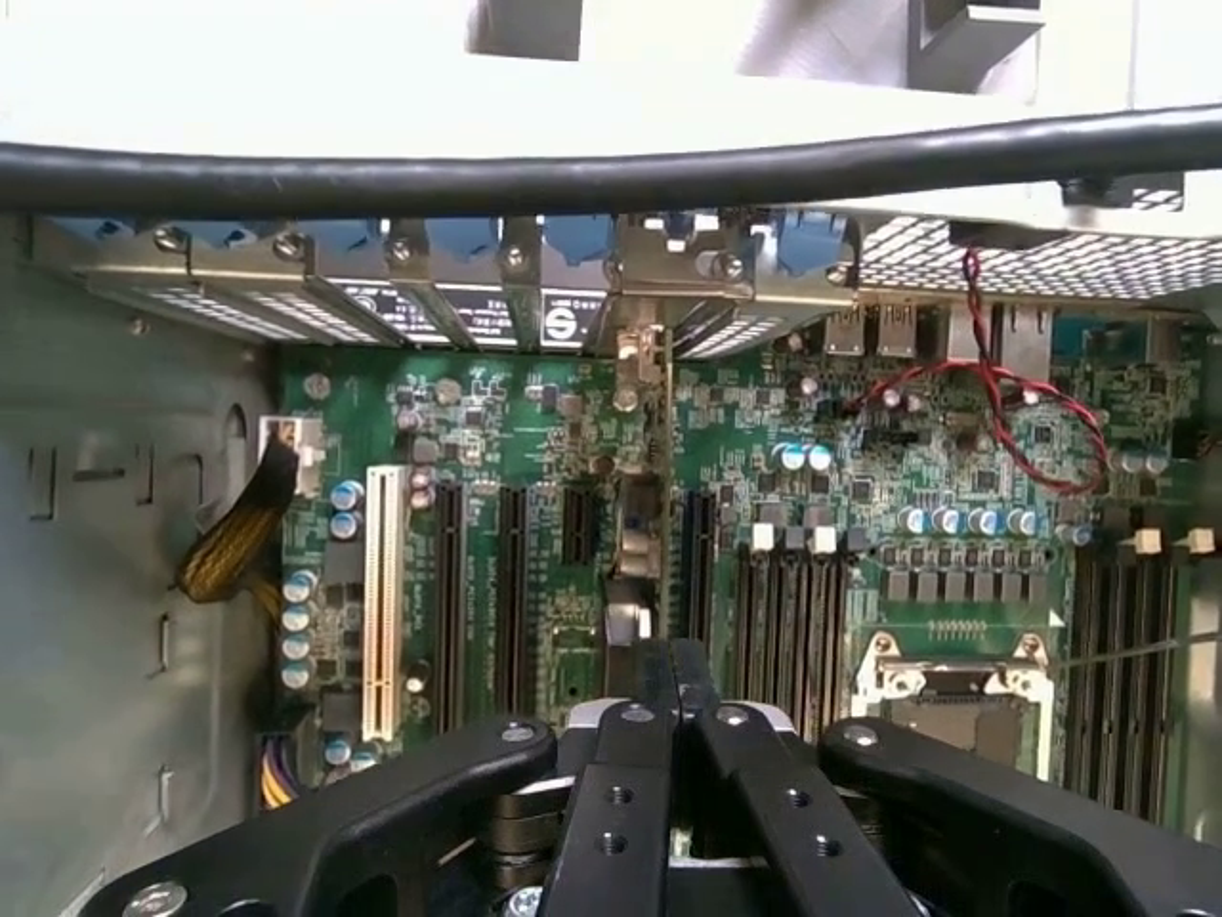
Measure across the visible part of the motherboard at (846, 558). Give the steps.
Actual span ≈ 30.8 cm
Edge pixels: (282, 538), (1175, 571)
Span in the image = √((1175 - 282)² + (571 - 538)²) = 894 px
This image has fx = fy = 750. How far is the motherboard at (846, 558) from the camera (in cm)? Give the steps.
Depth = focal length × actual span / span in the image = 750 × 30.8 / 894 = 25.8 cm
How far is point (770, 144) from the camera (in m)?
0.098
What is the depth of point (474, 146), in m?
0.095
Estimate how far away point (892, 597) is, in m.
0.254
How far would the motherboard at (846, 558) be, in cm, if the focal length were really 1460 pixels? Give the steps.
Depth = focal length × actual span / span in the image = 1460 × 30.8 / 894 = 50.3 cm
